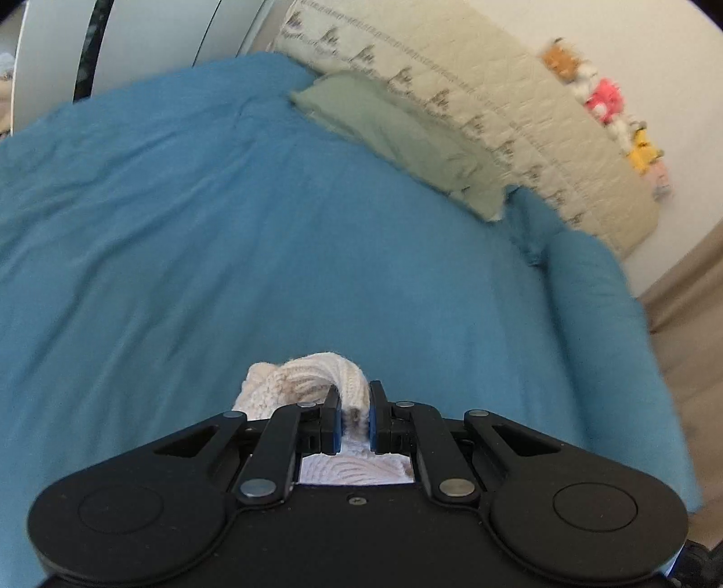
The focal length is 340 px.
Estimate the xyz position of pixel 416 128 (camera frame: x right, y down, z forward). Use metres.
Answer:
(0.157, -0.513, 0.811)

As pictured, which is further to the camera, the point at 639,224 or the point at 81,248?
the point at 639,224

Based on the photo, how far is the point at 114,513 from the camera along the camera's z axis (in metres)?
0.043

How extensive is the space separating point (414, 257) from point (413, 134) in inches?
17.47

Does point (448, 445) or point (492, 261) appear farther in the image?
point (492, 261)

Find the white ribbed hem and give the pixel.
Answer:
[312,378]

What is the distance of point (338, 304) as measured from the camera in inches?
16.64

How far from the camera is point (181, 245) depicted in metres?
0.340

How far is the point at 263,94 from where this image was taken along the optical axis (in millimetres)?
665

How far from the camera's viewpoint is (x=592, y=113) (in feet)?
2.986

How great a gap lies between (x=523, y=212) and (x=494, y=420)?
46.63 inches

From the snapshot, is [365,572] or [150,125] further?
[150,125]

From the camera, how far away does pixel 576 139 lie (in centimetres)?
98.5

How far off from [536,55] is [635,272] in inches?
39.45

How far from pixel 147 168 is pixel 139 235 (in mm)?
133

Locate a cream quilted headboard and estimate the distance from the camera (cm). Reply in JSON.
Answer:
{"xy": [496, 104], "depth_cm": 97.7}

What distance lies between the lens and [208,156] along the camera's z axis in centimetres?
44.5

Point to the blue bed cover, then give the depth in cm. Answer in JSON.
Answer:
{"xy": [226, 235], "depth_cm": 38.4}

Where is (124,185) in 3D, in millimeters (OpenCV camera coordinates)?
(-301, -167, 329)

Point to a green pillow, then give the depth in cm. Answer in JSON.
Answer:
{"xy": [397, 136], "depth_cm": 79.4}

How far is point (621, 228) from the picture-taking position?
1149mm
